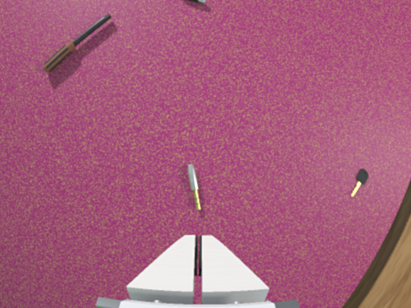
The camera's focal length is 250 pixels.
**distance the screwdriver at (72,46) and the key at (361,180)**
about 52.1 centimeters

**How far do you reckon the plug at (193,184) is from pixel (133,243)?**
about 12.9 centimeters

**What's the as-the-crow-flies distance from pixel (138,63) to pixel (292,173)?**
about 28.5 centimeters

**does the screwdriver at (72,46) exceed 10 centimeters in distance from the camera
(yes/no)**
yes

